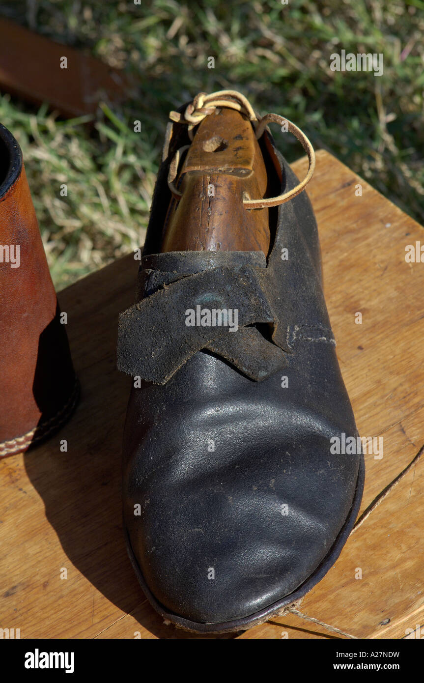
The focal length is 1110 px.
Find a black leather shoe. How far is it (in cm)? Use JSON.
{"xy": [233, 398], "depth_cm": 50.0}
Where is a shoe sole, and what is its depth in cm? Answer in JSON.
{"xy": [273, 607], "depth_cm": 47.1}
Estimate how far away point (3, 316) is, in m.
0.52
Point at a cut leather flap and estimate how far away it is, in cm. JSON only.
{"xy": [199, 324], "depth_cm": 49.1}
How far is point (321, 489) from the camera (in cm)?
49.7
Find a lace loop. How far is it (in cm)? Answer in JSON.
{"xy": [259, 128], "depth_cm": 57.7}
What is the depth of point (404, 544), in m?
0.53
